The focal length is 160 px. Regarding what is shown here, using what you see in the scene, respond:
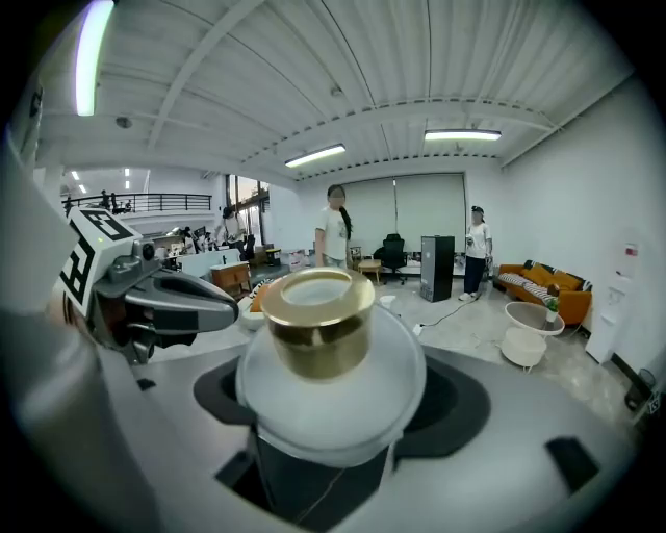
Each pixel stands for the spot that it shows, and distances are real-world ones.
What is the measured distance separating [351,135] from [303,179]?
2580mm

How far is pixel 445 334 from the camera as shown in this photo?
1.575 metres

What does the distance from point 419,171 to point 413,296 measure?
3.064 metres

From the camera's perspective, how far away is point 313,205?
15.383ft

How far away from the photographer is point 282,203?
5117mm

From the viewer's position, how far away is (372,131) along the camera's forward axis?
7.501 ft

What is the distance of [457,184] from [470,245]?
205.7 centimetres

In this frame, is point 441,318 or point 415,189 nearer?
point 441,318

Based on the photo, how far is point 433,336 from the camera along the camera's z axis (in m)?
1.577

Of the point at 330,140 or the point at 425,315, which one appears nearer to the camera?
the point at 425,315

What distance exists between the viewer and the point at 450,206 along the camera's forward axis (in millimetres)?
3367

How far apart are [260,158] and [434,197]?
13.904ft

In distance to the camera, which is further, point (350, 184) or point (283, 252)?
point (283, 252)

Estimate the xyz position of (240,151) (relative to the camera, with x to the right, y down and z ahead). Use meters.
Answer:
(-1.886, -2.283, 2.432)

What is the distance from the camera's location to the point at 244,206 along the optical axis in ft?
21.058

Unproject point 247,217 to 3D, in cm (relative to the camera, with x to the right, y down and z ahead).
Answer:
(-400.3, -222.8, 638.1)

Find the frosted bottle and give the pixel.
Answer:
(331,391)

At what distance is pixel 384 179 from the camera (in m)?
3.882
